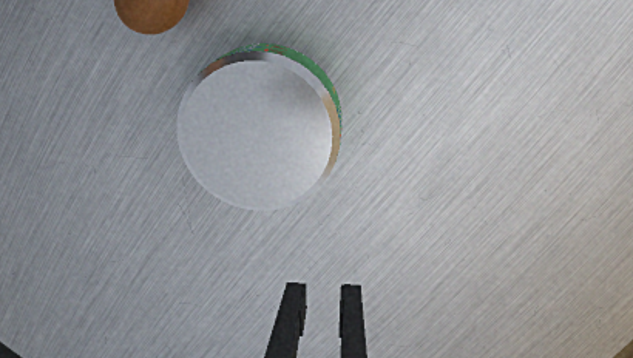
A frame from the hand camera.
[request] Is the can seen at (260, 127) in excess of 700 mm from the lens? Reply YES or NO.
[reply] NO
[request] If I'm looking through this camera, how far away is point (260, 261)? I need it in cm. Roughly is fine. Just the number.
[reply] 35
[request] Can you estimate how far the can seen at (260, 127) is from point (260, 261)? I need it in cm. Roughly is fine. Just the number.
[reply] 10
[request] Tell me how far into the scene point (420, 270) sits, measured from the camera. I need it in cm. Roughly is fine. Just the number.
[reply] 34
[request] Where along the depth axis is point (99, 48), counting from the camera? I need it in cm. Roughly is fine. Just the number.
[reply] 30
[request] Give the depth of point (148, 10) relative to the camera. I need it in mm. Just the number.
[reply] 254
